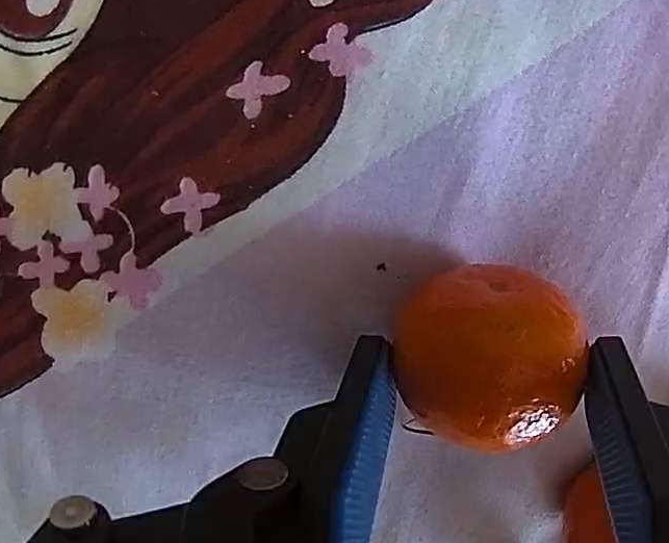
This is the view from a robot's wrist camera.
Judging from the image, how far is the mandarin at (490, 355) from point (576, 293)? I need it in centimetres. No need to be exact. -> Approximately 6 centimetres
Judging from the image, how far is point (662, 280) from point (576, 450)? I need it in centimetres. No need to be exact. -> Approximately 6 centimetres
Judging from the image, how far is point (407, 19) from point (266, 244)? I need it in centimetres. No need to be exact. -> Approximately 6 centimetres
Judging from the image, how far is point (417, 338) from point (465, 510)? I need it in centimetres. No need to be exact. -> Approximately 8 centimetres
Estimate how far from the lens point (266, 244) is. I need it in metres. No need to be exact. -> Approximately 0.15 metres
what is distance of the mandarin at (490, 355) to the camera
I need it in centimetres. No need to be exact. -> Approximately 12 centimetres
